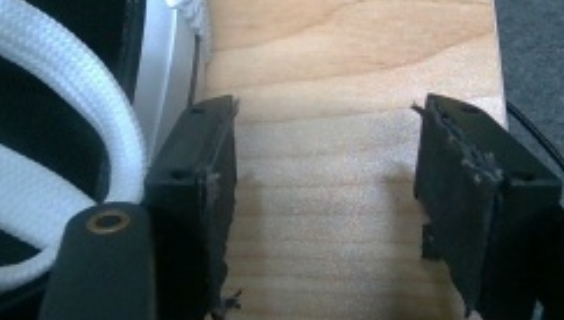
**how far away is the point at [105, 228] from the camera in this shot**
Depth: 2.6 in.

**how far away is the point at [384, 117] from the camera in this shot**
Depth: 4.8 in.

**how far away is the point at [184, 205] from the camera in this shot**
Depth: 2.7 in.

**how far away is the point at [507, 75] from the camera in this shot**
Depth: 33.4 in.

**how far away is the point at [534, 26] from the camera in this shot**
Depth: 35.1 in.

